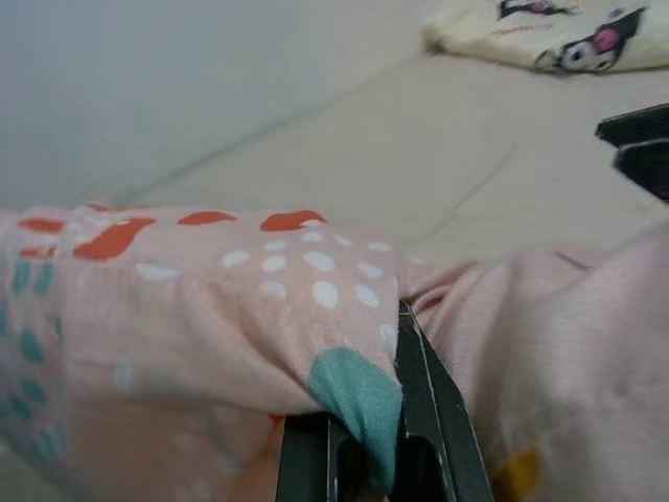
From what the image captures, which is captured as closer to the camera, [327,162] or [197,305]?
[197,305]

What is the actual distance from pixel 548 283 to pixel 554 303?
0.011 meters

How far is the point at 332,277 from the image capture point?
0.083 m

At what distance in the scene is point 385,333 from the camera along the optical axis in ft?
0.246

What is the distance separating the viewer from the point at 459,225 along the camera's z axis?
677 millimetres

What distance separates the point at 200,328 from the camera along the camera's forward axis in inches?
3.37

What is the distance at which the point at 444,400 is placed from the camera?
0.070 metres

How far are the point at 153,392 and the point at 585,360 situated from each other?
0.087 m

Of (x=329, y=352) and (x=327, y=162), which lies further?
(x=327, y=162)

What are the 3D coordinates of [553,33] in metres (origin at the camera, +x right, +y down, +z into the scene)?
(0.522, -0.517, 1.011)

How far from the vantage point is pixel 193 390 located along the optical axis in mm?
85

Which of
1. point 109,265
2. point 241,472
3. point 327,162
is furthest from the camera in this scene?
point 327,162

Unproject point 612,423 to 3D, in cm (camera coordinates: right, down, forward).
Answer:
(4.4, 2.8, 6.7)

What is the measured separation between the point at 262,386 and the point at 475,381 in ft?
0.150

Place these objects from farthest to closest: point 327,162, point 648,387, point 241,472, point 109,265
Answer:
point 327,162, point 109,265, point 241,472, point 648,387

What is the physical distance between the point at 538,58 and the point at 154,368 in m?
1.120

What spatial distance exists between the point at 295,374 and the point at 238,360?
13 millimetres

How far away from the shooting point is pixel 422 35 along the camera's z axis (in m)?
1.185

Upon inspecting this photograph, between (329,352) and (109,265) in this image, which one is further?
(109,265)

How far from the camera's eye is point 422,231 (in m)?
0.683

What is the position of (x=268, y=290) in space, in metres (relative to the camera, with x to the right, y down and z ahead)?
(-0.013, 0.008, 0.080)

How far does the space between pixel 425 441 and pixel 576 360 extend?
0.032m

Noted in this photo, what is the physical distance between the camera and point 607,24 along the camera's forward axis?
0.899m
